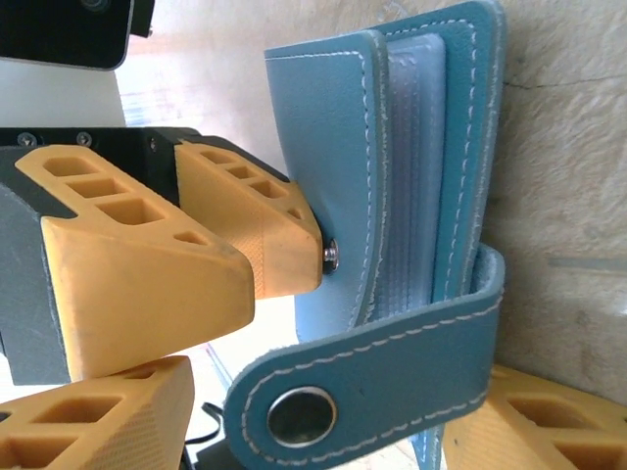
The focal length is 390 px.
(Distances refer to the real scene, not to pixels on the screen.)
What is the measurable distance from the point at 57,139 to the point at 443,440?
5.28 inches

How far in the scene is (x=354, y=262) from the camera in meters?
0.09

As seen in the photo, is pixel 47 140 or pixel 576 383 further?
pixel 47 140

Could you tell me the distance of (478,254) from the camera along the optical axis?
0.07 metres

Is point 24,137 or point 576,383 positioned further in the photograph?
point 24,137

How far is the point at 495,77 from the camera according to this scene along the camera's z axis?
0.195 feet

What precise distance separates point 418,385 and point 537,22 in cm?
6.1

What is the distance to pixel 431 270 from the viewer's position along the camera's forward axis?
0.08 m

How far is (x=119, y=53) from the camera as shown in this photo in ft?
0.42

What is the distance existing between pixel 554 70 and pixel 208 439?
0.48m

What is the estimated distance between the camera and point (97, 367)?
0.07m

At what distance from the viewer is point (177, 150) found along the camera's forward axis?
4.96 inches

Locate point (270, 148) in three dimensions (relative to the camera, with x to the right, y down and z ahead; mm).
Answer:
(-18, -37, 171)

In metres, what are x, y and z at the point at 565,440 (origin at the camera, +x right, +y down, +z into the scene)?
(0.039, 0.032, 0.059)

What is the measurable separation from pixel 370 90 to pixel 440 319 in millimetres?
40

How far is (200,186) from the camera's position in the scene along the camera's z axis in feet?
0.40

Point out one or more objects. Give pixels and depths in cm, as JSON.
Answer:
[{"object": "part-open card holder", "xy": [412, 147], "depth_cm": 7.3}]

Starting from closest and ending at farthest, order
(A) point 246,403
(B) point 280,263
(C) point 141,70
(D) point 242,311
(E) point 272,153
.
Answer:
(A) point 246,403
(D) point 242,311
(B) point 280,263
(E) point 272,153
(C) point 141,70
